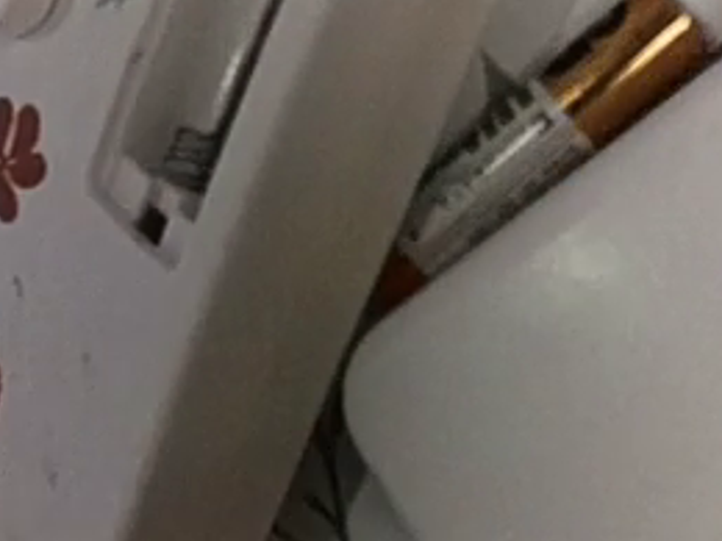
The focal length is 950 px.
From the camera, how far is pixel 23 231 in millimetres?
130

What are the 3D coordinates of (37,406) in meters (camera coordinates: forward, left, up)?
(0.101, 0.036, -0.015)

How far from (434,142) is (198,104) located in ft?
0.086

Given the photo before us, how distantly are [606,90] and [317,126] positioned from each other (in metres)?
0.029

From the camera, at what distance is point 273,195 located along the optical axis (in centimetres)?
8.4

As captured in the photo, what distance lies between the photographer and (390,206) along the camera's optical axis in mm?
94

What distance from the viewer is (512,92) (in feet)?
0.324

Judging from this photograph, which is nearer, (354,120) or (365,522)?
(354,120)

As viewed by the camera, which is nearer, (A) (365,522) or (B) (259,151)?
(B) (259,151)

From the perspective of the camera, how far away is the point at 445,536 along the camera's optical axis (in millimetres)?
85

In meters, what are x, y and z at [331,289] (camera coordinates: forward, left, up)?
(0.094, 0.003, -0.002)

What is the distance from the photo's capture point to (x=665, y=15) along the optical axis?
8.9 cm

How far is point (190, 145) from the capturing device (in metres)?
0.100

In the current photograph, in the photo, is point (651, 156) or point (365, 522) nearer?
point (651, 156)

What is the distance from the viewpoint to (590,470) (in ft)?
0.262

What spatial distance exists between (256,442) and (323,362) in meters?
0.011

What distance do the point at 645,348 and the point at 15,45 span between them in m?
0.099

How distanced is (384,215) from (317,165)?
0.011 meters

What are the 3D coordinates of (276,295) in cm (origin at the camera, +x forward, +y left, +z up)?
(9.0, 0.8, -0.2)

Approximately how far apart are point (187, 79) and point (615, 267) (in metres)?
0.050

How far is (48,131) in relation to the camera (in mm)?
127
